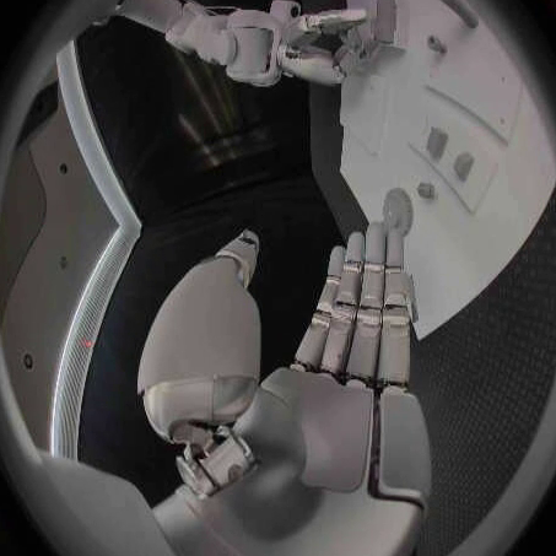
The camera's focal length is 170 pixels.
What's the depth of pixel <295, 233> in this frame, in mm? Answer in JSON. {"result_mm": 1089}
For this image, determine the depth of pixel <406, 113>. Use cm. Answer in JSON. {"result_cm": 14.1}
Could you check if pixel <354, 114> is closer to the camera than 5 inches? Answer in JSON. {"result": false}
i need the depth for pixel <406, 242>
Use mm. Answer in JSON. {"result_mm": 206}
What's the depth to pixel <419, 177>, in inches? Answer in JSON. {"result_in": 6.1}
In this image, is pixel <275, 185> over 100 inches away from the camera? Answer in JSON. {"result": false}
